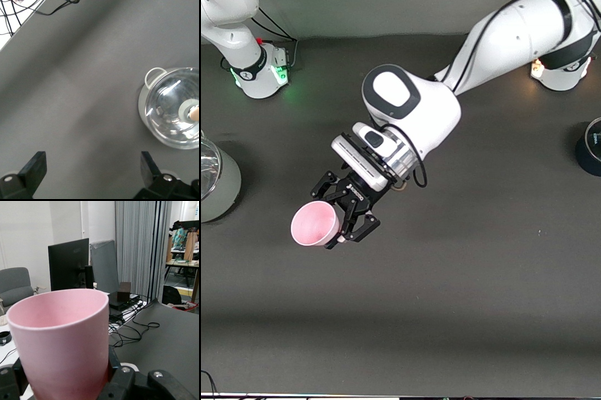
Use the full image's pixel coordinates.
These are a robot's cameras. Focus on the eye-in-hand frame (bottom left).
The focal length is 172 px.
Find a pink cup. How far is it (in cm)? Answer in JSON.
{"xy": [60, 342], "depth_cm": 8.8}
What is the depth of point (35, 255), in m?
2.46
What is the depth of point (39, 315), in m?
0.14
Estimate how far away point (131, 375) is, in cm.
10.7
